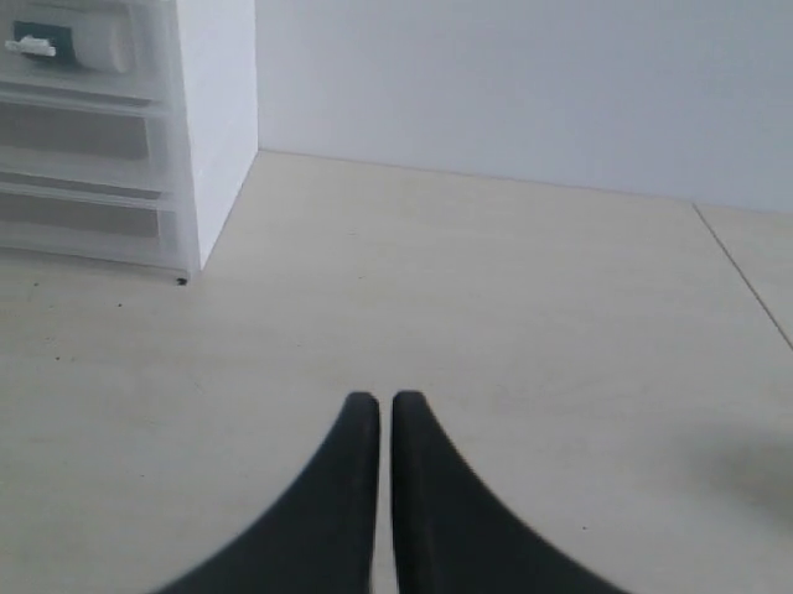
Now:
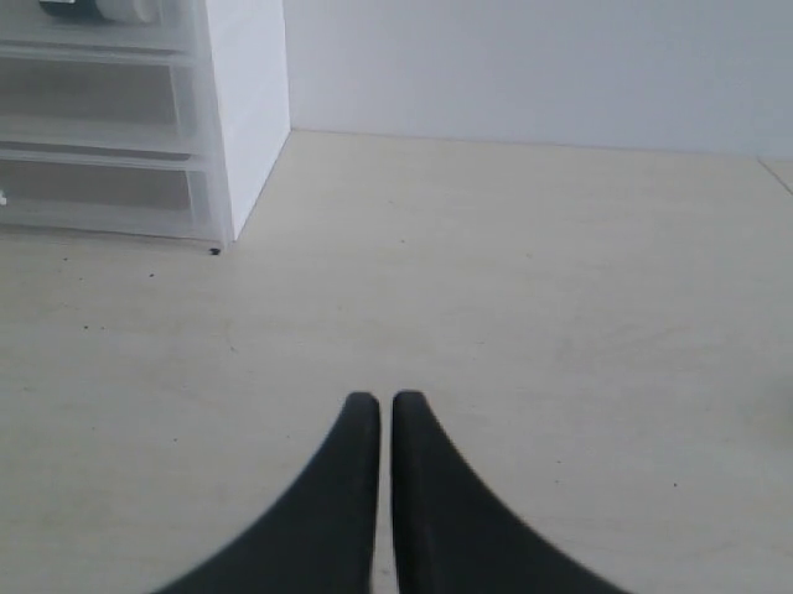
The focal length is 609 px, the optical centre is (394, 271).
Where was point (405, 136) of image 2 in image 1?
[369, 162]
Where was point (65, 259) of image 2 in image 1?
[35, 285]
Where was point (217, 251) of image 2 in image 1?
[184, 281]
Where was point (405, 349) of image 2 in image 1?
[358, 388]
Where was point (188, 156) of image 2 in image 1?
[159, 194]
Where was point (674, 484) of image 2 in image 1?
[584, 523]
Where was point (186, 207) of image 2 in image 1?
[155, 239]
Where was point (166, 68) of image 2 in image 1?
[141, 118]
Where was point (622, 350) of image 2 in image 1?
[551, 393]
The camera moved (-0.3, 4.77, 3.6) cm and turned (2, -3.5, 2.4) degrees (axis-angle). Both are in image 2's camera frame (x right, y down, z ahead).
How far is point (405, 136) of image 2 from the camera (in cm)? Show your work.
Same point in image 1: (369, 162)
Lens distortion: small
With the camera's turn undone = (369, 162) rotated by (-2, 3.5, -2.4) degrees = (402, 184)
Shift in y = 184 − 136 = 48 px
Pixels from centre = 184 − 271 = -87 px
Depth = (focal length × move down − pixels from centre × move ahead) ÷ shift = (609 × 4.77 − (-87) × 3.6) ÷ 48 = (2904.93 − (-313.2)) ÷ 48 = 3218.13 ÷ 48 = 67.0 cm
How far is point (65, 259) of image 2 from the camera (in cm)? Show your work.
Same point in image 1: (35, 285)
Lens distortion: small
With the camera's turn undone = (35, 285) rotated by (-2, 3.5, -2.4) degrees = (84, 319)
Shift in y = 319 − 259 = 60 px
Pixels from centre = 319 − 271 = 48 px
Depth = (focal length × move down − pixels from centre × move ahead) ÷ shift = (609 × 4.77 − 48 × 3.6) ÷ 60 = (2904.93 − 172.8) ÷ 60 = 2732.13 ÷ 60 = 45.5 cm
